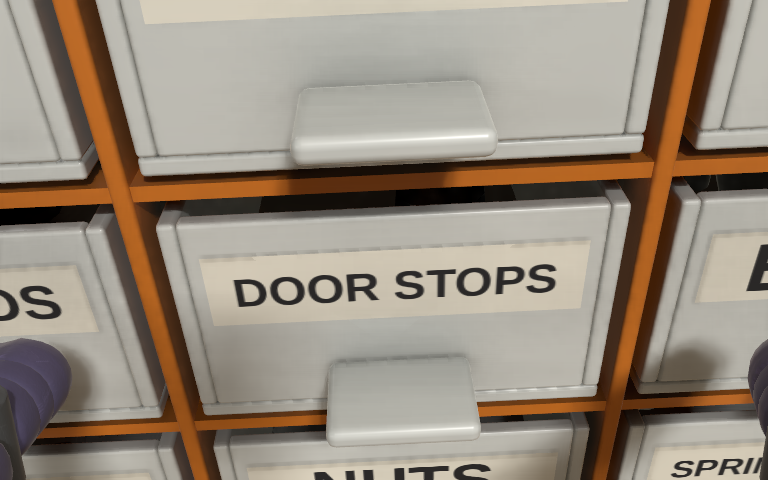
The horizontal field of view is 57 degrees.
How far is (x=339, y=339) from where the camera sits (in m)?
0.16

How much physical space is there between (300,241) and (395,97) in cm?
3.9

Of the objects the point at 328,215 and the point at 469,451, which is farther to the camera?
the point at 469,451

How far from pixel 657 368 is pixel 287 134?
10.3 cm

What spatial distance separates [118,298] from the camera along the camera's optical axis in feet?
0.49

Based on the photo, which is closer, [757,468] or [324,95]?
[324,95]

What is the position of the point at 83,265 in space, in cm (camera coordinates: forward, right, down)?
(14.5, -6.1, 0.5)

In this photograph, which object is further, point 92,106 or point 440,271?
point 440,271

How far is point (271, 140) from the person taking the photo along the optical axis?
13.0 cm

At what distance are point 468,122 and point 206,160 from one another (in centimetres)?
5.2

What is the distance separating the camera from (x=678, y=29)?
0.12 meters

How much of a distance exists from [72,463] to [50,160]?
87mm

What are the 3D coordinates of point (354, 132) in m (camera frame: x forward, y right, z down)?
(0.108, -0.004, -0.016)

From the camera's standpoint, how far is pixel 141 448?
0.584 ft

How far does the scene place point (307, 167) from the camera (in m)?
0.13

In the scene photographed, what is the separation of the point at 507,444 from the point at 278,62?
0.369 ft

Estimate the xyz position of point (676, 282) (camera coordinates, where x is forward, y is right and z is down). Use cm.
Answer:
(15.2, 6.3, 0.9)

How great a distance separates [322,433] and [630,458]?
3.16 inches

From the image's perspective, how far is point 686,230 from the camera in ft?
0.47

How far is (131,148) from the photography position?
138mm

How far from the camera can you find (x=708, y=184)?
244mm

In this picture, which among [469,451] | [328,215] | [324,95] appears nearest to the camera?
[324,95]

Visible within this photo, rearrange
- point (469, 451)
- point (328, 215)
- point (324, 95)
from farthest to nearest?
point (469, 451)
point (328, 215)
point (324, 95)
